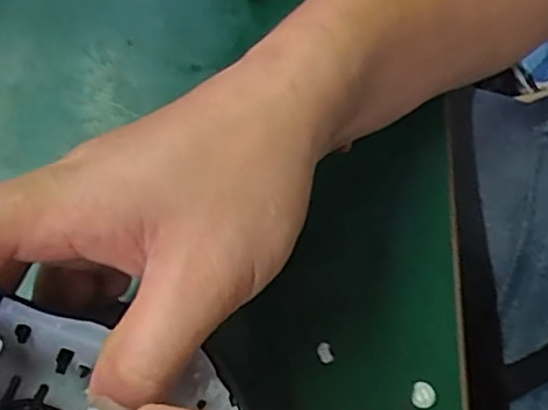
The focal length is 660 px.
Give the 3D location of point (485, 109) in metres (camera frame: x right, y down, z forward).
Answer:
(0.134, -0.060, 0.415)

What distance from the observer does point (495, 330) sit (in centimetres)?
39.4

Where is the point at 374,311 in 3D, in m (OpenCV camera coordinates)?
(0.045, 0.048, 0.295)

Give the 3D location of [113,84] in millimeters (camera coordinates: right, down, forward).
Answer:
(-83, -62, 336)

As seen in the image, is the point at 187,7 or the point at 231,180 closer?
the point at 231,180

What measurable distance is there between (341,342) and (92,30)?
20.6cm

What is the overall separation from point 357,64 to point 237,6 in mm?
143

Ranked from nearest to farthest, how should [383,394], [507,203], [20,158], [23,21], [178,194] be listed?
[178,194] → [383,394] → [20,158] → [23,21] → [507,203]

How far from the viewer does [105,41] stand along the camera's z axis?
0.344 metres

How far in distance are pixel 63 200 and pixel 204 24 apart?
0.187m

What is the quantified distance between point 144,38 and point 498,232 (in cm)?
23.4

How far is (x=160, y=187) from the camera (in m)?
0.197

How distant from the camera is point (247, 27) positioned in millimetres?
354

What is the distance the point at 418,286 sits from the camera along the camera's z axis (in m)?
0.300

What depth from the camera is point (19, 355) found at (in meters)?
0.224

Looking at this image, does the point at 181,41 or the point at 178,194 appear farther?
the point at 181,41

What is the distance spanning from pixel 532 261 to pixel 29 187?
0.984ft

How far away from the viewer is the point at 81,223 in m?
0.194

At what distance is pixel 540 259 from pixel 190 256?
26.4 cm

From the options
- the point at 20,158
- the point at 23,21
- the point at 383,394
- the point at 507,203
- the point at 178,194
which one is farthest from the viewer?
the point at 507,203

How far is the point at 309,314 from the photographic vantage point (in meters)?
0.291

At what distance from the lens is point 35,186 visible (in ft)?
0.636

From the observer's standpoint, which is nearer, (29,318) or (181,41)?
(29,318)
